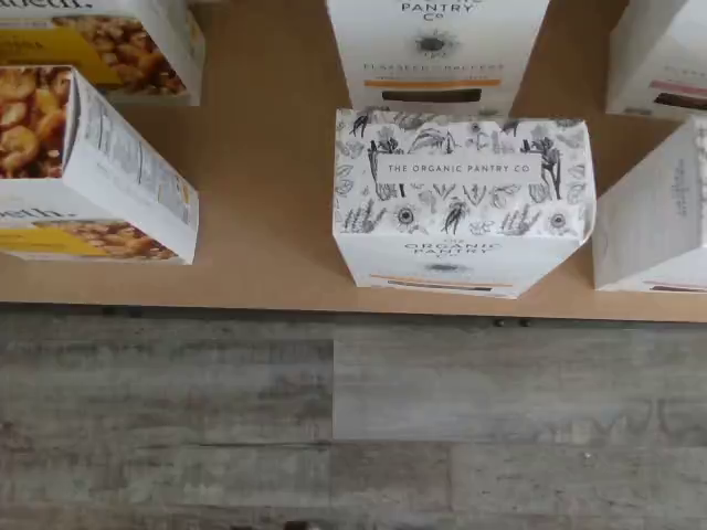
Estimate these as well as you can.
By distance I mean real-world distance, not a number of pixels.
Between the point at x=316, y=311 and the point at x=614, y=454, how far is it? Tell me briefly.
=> 266 mm or so.
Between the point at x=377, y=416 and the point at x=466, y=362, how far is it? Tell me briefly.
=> 87 mm or so.
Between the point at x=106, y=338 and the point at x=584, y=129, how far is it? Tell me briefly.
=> 435 mm or so.
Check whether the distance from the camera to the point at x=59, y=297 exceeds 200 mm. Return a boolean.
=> True
